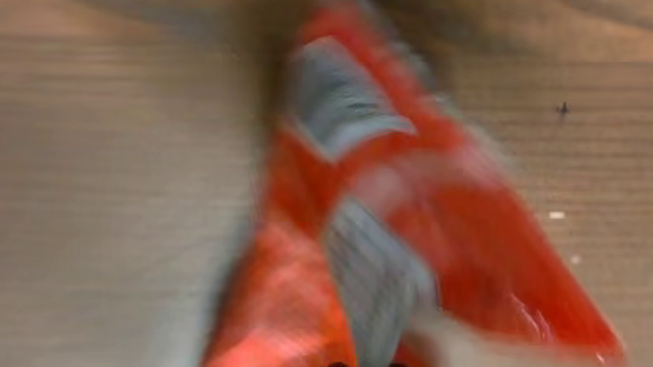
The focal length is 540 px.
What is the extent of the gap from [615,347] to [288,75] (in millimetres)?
153

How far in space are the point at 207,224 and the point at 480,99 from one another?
9.7 cm

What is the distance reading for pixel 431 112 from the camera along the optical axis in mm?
175

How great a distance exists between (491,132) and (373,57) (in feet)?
0.153

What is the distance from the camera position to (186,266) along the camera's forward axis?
17.8cm

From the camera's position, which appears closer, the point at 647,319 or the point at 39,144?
the point at 39,144

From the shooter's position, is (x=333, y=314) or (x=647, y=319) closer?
(x=333, y=314)

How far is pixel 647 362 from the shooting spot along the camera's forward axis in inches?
7.60

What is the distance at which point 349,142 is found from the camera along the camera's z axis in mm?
170

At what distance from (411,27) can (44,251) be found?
13.5 cm

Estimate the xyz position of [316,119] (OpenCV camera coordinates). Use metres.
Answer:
(-0.003, -0.020, 0.169)

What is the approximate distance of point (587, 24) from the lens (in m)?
0.175

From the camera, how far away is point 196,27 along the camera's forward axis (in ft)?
0.551

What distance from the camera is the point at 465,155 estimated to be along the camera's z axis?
177mm

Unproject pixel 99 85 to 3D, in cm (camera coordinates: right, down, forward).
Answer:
(-6.8, -2.9, 16.9)

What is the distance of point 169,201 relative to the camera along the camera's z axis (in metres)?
0.174

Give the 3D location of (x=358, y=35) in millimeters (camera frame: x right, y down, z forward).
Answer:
(10, -46, 170)

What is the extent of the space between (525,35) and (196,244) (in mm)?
126

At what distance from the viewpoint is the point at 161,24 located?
0.548ft

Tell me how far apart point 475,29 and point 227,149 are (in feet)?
0.287
